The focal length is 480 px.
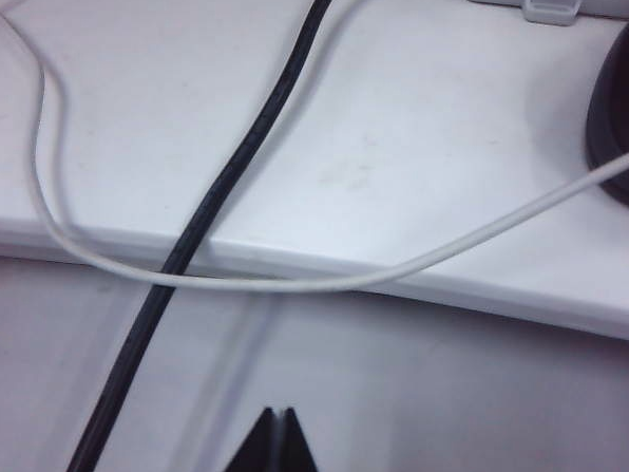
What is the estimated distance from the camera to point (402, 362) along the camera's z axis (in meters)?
0.162

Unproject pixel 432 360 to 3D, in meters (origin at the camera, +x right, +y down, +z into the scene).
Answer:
(0.040, 0.042, 0.162)

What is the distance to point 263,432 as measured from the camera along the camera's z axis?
0.086 meters

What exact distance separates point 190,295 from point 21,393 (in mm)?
62

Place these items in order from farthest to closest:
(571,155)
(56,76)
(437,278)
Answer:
(56,76)
(571,155)
(437,278)

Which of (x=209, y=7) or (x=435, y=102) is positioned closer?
(x=435, y=102)

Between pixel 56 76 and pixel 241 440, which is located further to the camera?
pixel 56 76

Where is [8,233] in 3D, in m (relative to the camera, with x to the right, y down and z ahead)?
(-0.108, -0.001, 0.172)

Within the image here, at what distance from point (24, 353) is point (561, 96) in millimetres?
225

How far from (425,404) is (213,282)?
0.078m

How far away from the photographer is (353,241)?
6.13 inches

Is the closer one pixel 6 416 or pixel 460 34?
pixel 6 416

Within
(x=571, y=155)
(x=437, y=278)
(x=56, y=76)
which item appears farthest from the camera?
(x=56, y=76)

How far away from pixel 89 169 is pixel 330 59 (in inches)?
4.41

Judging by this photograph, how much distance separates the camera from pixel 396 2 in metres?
0.243

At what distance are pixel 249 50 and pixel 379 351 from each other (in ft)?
0.487

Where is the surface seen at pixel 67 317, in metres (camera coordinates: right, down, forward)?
(-0.090, 0.030, 0.178)

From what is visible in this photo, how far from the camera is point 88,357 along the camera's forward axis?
16.9cm

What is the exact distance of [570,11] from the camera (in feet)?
0.721

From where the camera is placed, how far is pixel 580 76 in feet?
0.660

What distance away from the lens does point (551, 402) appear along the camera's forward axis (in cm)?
15.0

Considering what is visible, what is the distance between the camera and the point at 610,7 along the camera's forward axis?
21.7 centimetres

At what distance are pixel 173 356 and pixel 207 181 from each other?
0.205 feet
